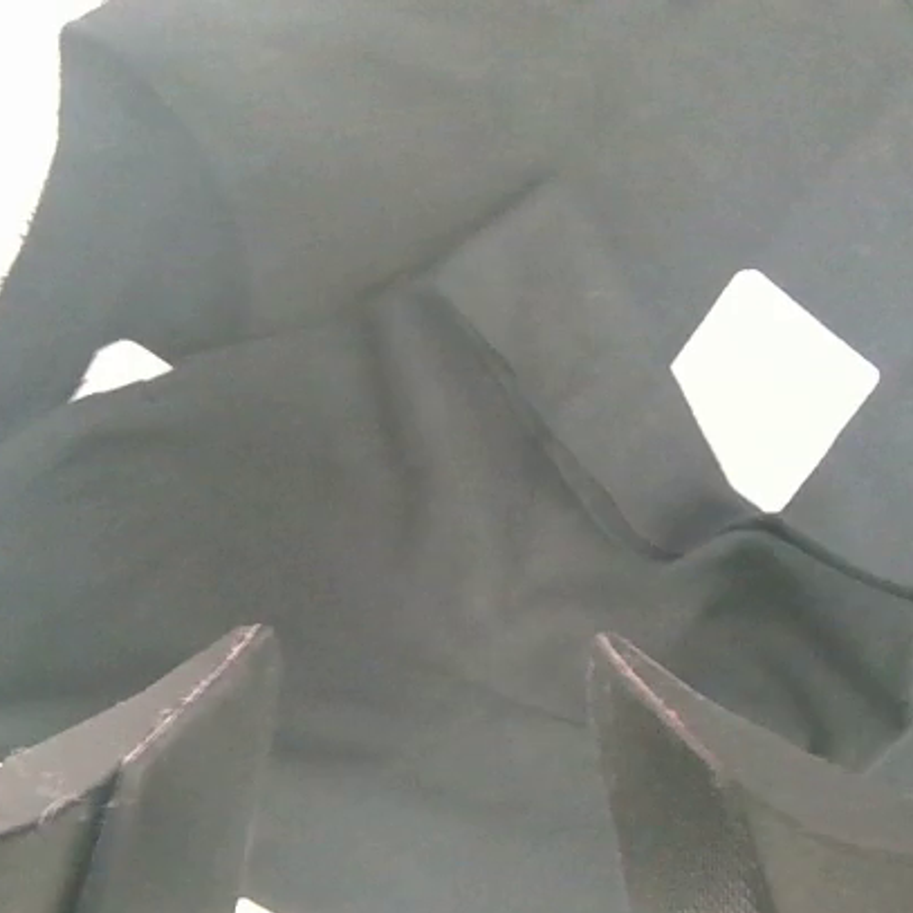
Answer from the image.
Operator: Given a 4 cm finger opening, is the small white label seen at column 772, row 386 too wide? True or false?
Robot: true
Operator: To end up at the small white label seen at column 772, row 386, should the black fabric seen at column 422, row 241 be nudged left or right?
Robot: right
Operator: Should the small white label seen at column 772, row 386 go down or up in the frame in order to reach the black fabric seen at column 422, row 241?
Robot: up
